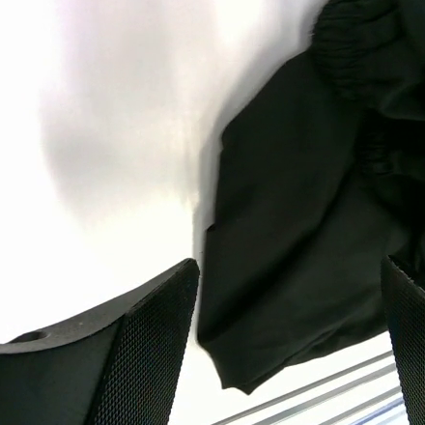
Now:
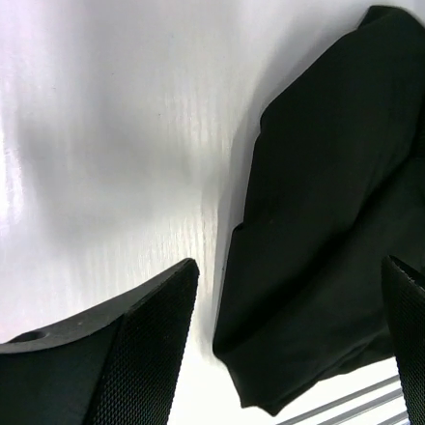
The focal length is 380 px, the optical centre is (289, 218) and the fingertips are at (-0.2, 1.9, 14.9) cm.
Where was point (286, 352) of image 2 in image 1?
[259, 339]
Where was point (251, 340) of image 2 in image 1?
[229, 327]
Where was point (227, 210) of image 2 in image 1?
[199, 211]
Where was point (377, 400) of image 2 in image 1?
[353, 383]
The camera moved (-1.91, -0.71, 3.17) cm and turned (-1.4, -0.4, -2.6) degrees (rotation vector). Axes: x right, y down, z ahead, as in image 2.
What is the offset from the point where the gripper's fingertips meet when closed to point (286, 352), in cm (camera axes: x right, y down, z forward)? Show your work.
In image 1: (259, 339)
Lens distortion: small
With the camera's turn undone = (259, 339) rotated by (1.4, 0.4, 2.6) degrees = (257, 327)
Shift in x = 257 - 286 = -29 px
Pixels from centre = 257 - 289 = -32 px
Depth = (focal length * move right - pixels from centre * move ahead) / shift = (380 * (-1.91) - (-32) * 3.17) / (-29) = (-725.8 - (-101.44)) / (-29) = -624.36 / (-29) = 21.5 cm
Right of the camera = (x - centre x) * depth / focal length = (286 - 289) * 21.5 / 380 = -0.2 cm
Down from the camera = (y - centre y) * depth / focal length = (352 - 218) * 21.5 / 380 = 7.6 cm
Offset = (right, down, depth) - fingertips = (-0.2, 7.6, 21.5) - (-0.2, 1.9, 14.9) = (0.0, 5.7, 6.6) cm
Would closing now pinch that exact spot? no
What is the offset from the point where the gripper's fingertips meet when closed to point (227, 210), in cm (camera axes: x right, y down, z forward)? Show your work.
In image 1: (199, 211)
Lens distortion: small
With the camera's turn undone = (199, 211) rotated by (1.4, 0.4, 2.6) degrees = (202, 198)
Shift in x = 202 - 227 = -25 px
Pixels from centre = 202 - 289 = -87 px
Depth = (focal length * move right - pixels from centre * move ahead) / shift = (380 * (-1.91) - (-87) * 3.17) / (-25) = (-725.8 - (-275.79)) / (-25) = -450.01 / (-25) = 18.0 cm
Right of the camera = (x - centre x) * depth / focal length = (227 - 289) * 18.0 / 380 = -2.9 cm
Down from the camera = (y - centre y) * depth / focal length = (210 - 218) * 18.0 / 380 = -0.4 cm
Offset = (right, down, depth) - fingertips = (-2.9, -0.4, 18.0) - (-0.2, 1.9, 14.9) = (-2.7, -2.3, 3.1) cm
Would closing now pinch that exact spot? no
